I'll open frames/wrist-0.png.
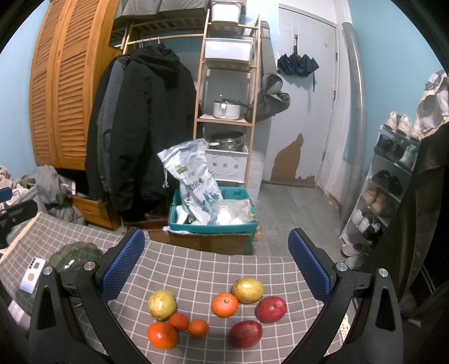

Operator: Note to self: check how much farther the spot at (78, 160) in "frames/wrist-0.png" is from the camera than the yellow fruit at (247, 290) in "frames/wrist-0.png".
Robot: 40.7 centimetres
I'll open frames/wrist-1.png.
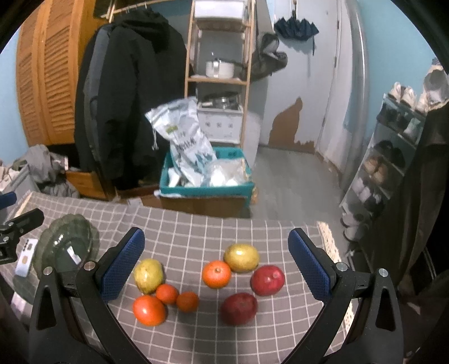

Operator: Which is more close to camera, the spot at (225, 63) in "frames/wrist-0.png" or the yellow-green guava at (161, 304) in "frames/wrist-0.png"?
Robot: the yellow-green guava at (161, 304) in "frames/wrist-0.png"
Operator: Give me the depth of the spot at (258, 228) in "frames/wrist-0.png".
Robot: 66.1 centimetres
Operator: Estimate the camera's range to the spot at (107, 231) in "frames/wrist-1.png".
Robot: 39.0 centimetres
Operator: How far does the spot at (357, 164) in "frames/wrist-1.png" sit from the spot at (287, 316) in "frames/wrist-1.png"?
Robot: 135.2 centimetres
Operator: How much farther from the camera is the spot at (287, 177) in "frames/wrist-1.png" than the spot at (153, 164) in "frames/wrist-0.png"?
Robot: 58.5 centimetres
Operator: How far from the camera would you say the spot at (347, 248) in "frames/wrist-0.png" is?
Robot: 88.6 centimetres
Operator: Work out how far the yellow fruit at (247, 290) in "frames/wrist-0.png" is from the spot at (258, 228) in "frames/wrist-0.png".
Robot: 34.6 centimetres
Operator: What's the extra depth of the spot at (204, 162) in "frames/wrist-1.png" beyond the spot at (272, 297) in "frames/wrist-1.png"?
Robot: 38.1 centimetres
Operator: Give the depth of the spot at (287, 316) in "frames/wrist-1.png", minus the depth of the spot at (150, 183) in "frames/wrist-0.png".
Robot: -50.2 centimetres
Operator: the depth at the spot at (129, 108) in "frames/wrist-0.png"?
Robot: 58.7 centimetres
